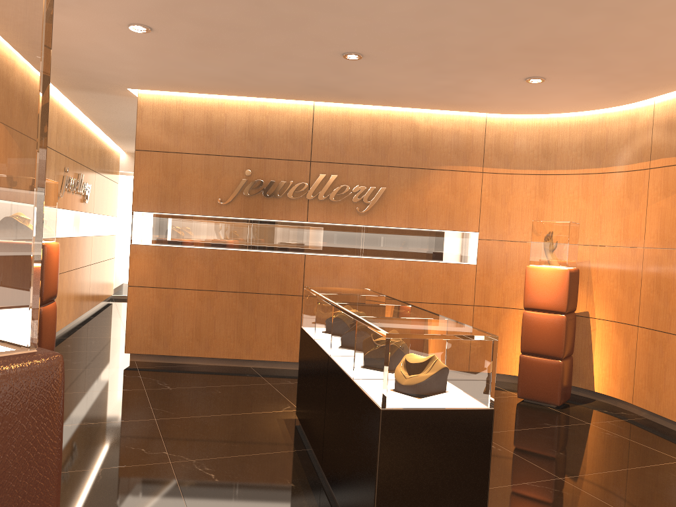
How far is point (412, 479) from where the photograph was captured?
114 inches

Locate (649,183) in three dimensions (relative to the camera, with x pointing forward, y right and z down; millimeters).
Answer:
(6134, 3268, -730)

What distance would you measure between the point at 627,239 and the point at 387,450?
4.70m

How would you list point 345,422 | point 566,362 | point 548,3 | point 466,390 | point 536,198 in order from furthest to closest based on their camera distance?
point 536,198 → point 566,362 → point 548,3 → point 345,422 → point 466,390

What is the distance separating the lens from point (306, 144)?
7.21m

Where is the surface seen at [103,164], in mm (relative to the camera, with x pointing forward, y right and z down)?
(11234, -4491, -1716)

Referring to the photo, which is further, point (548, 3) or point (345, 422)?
point (548, 3)

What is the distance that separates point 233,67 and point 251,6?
1.66m

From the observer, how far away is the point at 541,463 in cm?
462

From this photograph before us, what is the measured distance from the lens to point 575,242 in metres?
6.41

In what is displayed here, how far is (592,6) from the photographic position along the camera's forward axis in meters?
3.90

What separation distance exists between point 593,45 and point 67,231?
289 inches

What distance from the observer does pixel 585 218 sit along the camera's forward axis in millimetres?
6838

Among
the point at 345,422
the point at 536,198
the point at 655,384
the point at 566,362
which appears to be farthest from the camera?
the point at 536,198

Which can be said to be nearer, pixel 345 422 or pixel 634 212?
pixel 345 422

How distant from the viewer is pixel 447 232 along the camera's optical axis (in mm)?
7299

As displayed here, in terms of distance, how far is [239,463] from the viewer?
424cm

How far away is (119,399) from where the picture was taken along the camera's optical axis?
5618 millimetres

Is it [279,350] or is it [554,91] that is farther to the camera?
[279,350]

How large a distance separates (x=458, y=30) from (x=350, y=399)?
288 cm

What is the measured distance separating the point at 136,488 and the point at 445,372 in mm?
2192

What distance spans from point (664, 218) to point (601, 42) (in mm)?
2259

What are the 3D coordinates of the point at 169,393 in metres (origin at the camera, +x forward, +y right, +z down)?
(5.95, -1.71, 1.42)
